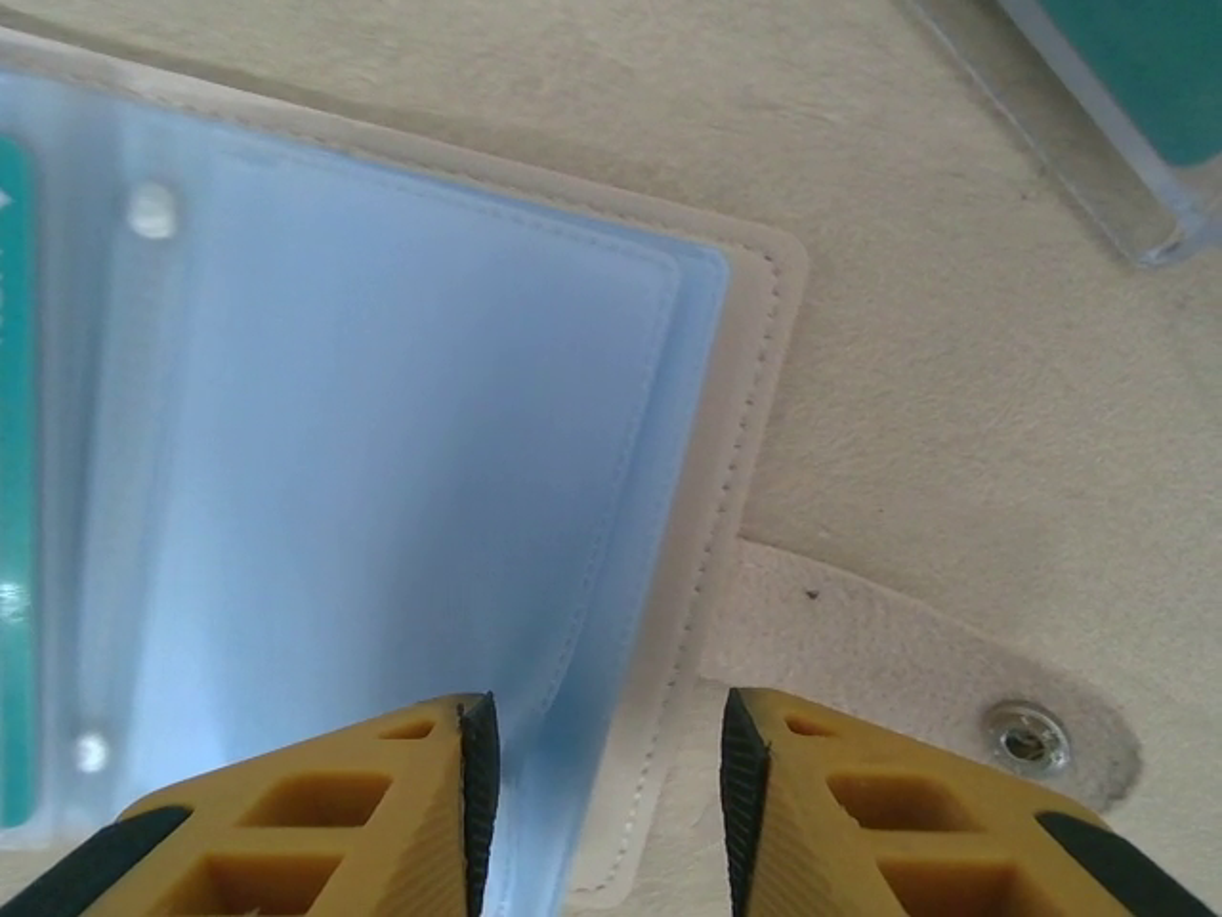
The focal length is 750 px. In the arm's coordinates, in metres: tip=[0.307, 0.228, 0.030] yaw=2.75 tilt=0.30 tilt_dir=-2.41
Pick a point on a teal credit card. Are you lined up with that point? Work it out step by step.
Teal credit card: pixel (1152, 48)
Going straight down, the gripper lands at: (596, 661)
Offset right in the image ~ 0.074 m
Offset up in the image ~ 0.085 m
Image right, in the arm's axes = (cos(yaw), sin(yaw)) = (cos(2.75), sin(2.75)) = (-0.924, 0.382)
Image up, in the arm's axes = (-sin(yaw), cos(yaw)) = (-0.382, -0.924)
Move = offset right * image right + offset up * image up = 0.074 * (-0.924, 0.382) + 0.085 * (-0.382, -0.924) = (-0.101, -0.050) m
Goal = tip + move = (0.307, 0.228) + (-0.101, -0.050) = (0.206, 0.178) m
Length of the move = sqrt((-0.101)**2 + (-0.050)**2) = 0.113 m
Lined up (within 0.02 m)? 0.113 >= 0.02, so no
